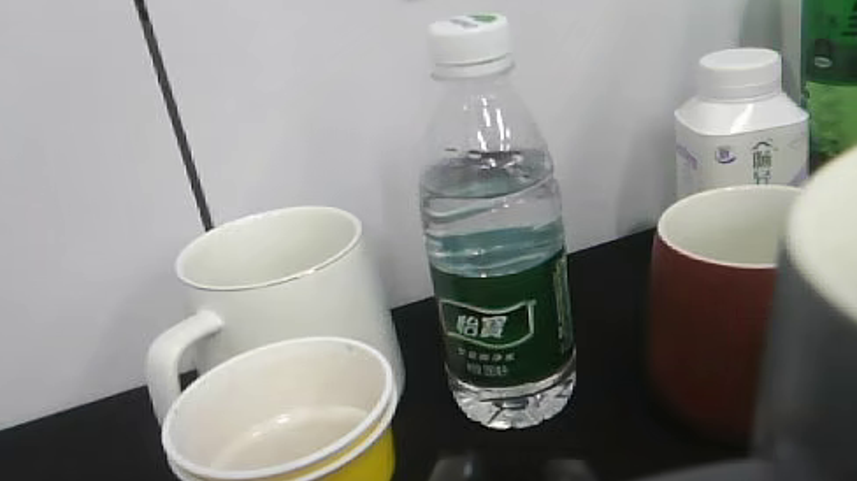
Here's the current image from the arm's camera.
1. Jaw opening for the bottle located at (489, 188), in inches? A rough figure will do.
2
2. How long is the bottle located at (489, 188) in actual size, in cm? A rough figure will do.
17
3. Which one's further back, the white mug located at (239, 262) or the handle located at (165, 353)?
white mug
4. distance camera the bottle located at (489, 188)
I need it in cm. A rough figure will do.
33
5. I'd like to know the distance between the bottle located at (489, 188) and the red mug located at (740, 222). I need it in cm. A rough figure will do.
12
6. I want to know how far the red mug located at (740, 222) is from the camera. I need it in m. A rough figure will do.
0.37
